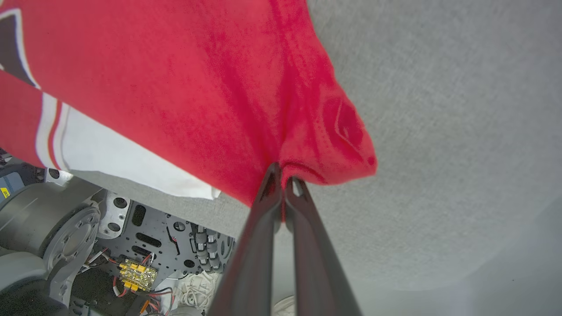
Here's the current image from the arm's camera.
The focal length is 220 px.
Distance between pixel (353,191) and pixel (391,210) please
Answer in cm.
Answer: 3.8 cm
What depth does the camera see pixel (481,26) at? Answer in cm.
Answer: 12.3 cm
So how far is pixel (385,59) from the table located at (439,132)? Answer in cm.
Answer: 6.7 cm
